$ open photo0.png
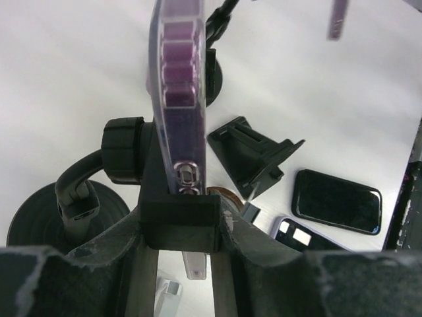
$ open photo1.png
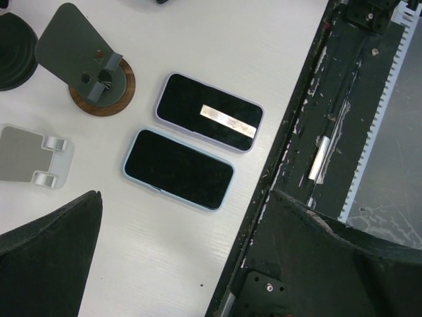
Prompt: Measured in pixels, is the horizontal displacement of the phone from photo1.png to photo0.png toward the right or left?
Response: right

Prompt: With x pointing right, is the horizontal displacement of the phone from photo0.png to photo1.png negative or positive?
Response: negative

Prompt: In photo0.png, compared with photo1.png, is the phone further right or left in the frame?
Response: right

